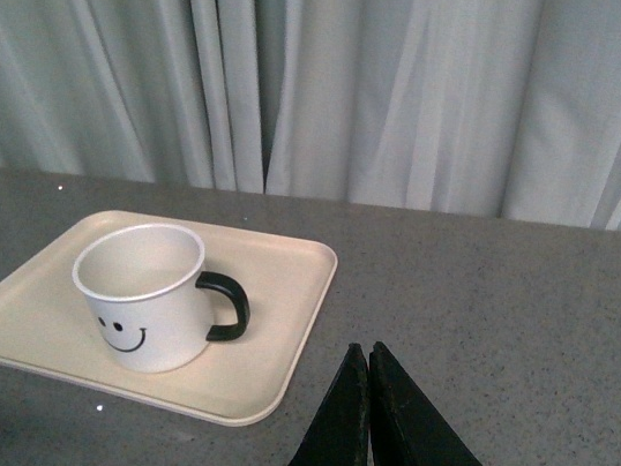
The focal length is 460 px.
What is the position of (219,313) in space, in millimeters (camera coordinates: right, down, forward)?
(-83, 74, 424)

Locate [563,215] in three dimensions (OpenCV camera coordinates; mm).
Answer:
(294, -21, 520)

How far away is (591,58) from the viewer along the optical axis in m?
0.412

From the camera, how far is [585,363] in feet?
1.182

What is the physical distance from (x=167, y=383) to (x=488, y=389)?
249 millimetres

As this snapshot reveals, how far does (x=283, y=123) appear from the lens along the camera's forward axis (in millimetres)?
546

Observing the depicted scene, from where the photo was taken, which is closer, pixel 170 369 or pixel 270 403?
pixel 270 403

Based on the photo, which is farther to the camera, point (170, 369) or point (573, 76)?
point (573, 76)

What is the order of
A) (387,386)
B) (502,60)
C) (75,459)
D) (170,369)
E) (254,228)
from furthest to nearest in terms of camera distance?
(254,228), (502,60), (170,369), (75,459), (387,386)

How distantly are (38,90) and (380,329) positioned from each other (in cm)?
54.1

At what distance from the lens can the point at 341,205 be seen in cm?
59.2

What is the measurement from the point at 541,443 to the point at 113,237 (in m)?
0.356

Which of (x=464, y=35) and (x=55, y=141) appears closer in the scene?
(x=464, y=35)

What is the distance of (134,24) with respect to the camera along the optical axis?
0.552m

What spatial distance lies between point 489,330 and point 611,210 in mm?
238

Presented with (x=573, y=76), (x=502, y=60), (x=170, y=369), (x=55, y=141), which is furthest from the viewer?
(x=55, y=141)

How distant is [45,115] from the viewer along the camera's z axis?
2.091 ft

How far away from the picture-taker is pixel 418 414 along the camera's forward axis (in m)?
0.073

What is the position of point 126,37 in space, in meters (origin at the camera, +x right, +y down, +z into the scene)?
(-0.218, -0.232, 0.563)

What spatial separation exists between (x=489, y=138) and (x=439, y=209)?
102 mm

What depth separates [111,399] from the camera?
348mm

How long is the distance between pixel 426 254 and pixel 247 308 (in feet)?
0.748

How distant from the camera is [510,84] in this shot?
48.5 centimetres
